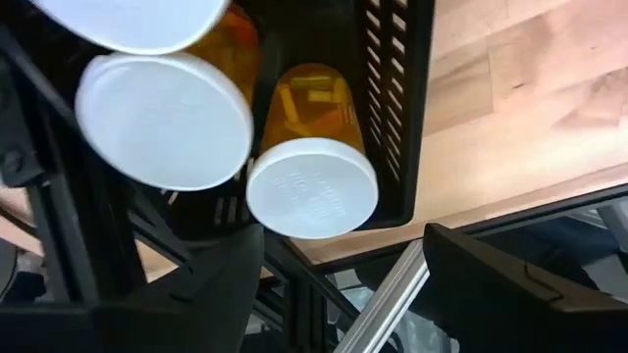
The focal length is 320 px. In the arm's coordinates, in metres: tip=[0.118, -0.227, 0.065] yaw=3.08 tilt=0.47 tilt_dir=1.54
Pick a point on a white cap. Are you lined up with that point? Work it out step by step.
White cap: pixel (312, 179)
Spot straight below the gripper: (345, 220)
Error right in the image ≈ -0.011 m
Error up in the image ≈ 0.017 m
Image right, in the arm's axes = (cos(yaw), sin(yaw)) = (cos(3.08), sin(3.08)) = (-0.998, 0.062)
Image up, in the arm's axes = (-sin(yaw), cos(yaw)) = (-0.062, -0.998)
Move = error right × image right + error up × image up = -0.011 × (-0.998, 0.062) + 0.017 × (-0.062, -0.998) = (0.010, -0.018) m
New position = tip + move = (0.118, -0.227) + (0.010, -0.018) = (0.128, -0.245) m
Length of the move = √(0.010² + (-0.018)²) = 0.021 m
Lined up (within 0.02 m)? 0.021 ≥ 0.02, so no
